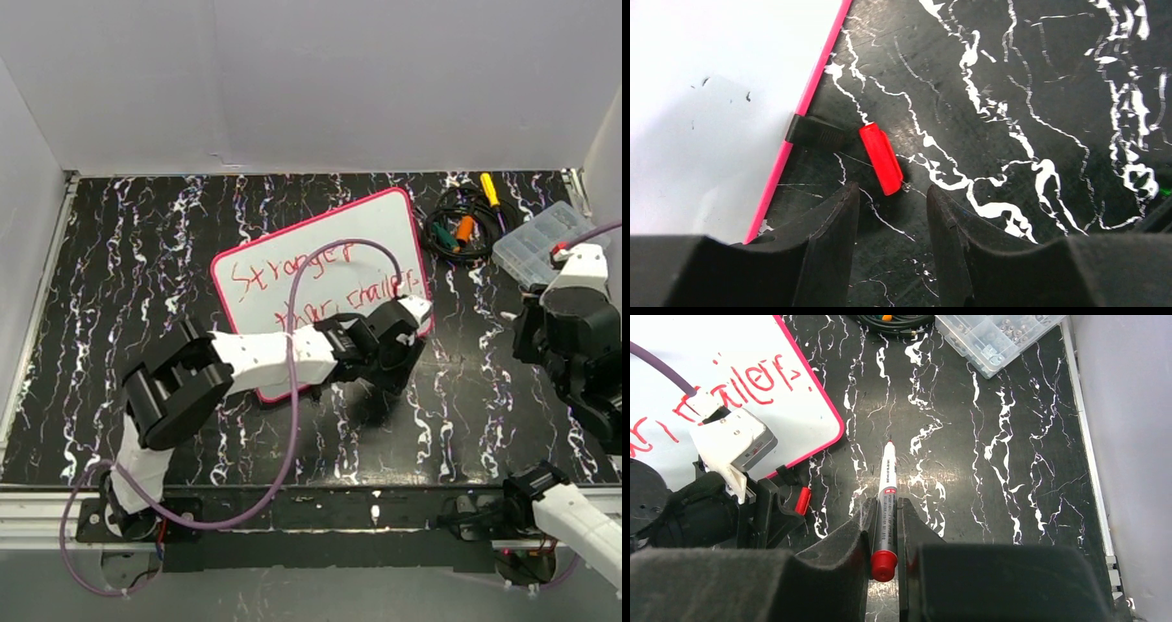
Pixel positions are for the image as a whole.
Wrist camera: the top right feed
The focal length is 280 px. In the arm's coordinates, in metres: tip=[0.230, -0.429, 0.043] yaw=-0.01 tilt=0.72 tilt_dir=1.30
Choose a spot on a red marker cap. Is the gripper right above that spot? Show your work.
Red marker cap: pixel (881, 159)
Spot straight below the gripper: (887, 183)
Error right in the image ≈ -0.003 m
Error up in the image ≈ 0.015 m
Image right, in the arm's axes = (cos(yaw), sin(yaw)) = (cos(-0.01), sin(-0.01)) = (1.000, -0.010)
Image up, in the arm's axes = (-sin(yaw), cos(yaw)) = (0.010, 1.000)
Move = error right × image right + error up × image up = -0.003 × (1.000, -0.010) + 0.015 × (0.010, 1.000) = (-0.003, 0.015) m
Goal = tip + move = (0.230, -0.429) + (-0.003, 0.015) = (0.227, -0.414) m
Distance to move = √((-0.003)² + 0.015²) = 0.015 m
Lined up (within 0.02 m)? 0.015 < 0.02, so yes
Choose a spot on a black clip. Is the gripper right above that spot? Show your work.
Black clip: pixel (815, 132)
Spot straight below the gripper: (887, 183)
Error right in the image ≈ -0.037 m
Error up in the image ≈ 0.033 m
Image right, in the arm's axes = (cos(yaw), sin(yaw)) = (cos(-0.01), sin(-0.01)) = (1.000, -0.010)
Image up, in the arm's axes = (-sin(yaw), cos(yaw)) = (0.010, 1.000)
Move = error right × image right + error up × image up = -0.037 × (1.000, -0.010) + 0.033 × (0.010, 1.000) = (-0.037, 0.033) m
Goal = tip + move = (0.230, -0.429) + (-0.037, 0.033) = (0.193, -0.396) m
Distance to move = √((-0.037)² + 0.033²) = 0.050 m
Lined up (within 0.02 m)? 0.050 ≥ 0.02, so no
